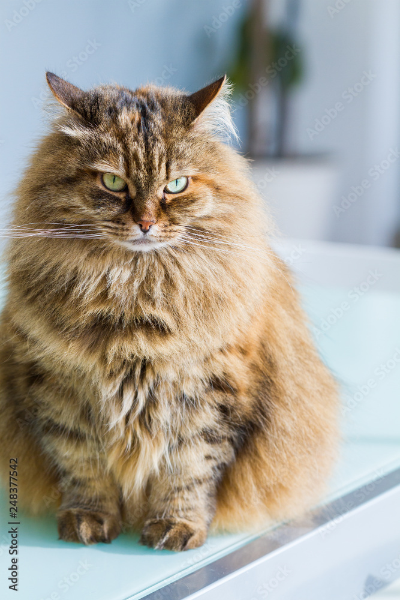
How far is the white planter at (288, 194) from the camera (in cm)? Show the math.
Edge pixels: (253, 180), (337, 180)
Real size ≈ 15.0 cm
Apparent size = 337 - 253 = 84 px
Focal length ≈ 1720 px
Depth = focal length * real size / apparent size = 1720 * 15.0 / 84 = 307.1 cm
